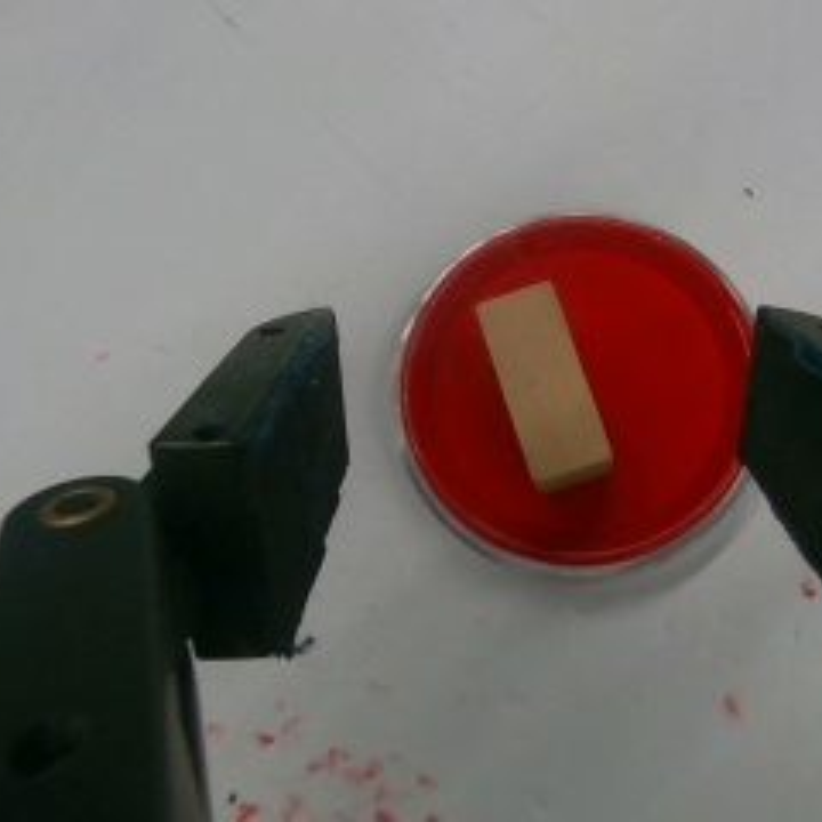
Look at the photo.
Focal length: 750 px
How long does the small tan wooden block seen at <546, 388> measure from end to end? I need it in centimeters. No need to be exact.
About 4 centimeters.
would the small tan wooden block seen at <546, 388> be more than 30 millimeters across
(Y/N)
N.
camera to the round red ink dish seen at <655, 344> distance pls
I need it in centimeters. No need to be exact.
I'd estimate 16 centimeters.
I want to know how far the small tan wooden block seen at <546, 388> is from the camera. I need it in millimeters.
Maybe 134 millimeters.
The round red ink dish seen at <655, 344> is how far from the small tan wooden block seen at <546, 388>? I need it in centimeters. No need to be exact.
That's roughly 4 centimeters.
